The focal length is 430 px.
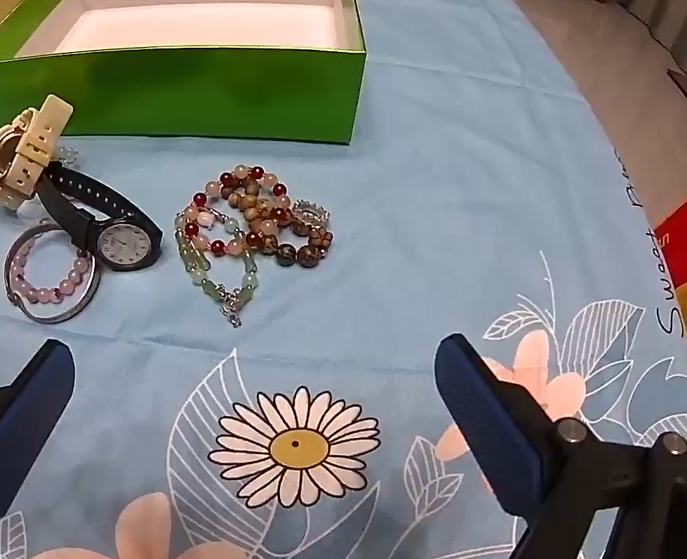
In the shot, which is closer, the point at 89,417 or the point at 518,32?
the point at 89,417

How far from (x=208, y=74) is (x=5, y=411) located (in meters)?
0.214

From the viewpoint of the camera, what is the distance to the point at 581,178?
30.5cm

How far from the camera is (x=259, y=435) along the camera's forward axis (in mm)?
187

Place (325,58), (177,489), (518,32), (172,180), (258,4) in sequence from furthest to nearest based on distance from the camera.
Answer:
(518,32) > (258,4) > (172,180) > (325,58) > (177,489)

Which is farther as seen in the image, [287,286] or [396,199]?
[396,199]

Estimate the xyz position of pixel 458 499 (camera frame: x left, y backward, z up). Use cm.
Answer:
(-6.0, -18.6, -10.7)

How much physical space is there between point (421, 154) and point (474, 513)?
223mm

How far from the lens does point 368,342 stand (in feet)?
0.714

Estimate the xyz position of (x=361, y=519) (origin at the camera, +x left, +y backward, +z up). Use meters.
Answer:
(-0.013, -0.176, -0.109)

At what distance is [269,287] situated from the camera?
8.78 inches

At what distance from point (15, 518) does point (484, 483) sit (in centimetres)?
22.6

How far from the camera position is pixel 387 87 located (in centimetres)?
31.9

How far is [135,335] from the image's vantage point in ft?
0.648

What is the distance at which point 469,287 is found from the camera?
0.242 meters

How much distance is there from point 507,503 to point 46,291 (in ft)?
0.754

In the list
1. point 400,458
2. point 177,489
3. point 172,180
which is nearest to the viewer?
point 177,489

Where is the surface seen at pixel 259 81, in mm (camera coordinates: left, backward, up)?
(46, -228, 114)

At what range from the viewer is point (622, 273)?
266mm

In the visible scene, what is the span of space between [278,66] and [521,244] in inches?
7.27

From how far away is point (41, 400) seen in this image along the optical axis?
0.080m

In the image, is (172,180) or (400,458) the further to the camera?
(172,180)

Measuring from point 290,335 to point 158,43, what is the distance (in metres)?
0.284
